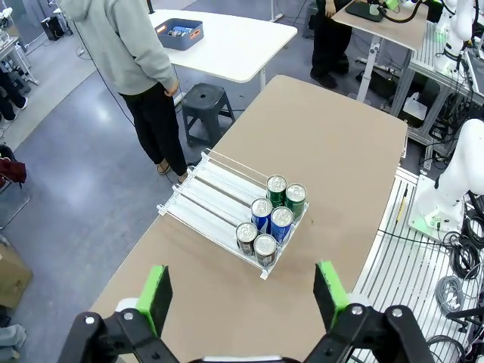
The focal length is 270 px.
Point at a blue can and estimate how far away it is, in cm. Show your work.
Pixel: (281, 217)
Edges: (271, 223), (290, 228)
Apparent span = √((290 − 271)² + (228 − 223)²) = 20 px
Physical span ≈ 4.6 cm
Distance = focal length × physical span ÷ apparent span = 270 × 4.6 ÷ 20 = 62.1 cm
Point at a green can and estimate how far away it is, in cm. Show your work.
Pixel: (296, 193)
Edges: (286, 201), (305, 201)
Apparent span = 305 − 286 = 19 px
Physical span ≈ 4.6 cm
Distance = focal length × physical span ÷ apparent span = 270 × 4.6 ÷ 19 = 65.4 cm
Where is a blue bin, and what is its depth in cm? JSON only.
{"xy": [180, 43], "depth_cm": 128.4}
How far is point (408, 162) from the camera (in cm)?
185.7
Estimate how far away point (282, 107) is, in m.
1.005
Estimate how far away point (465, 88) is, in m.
1.258
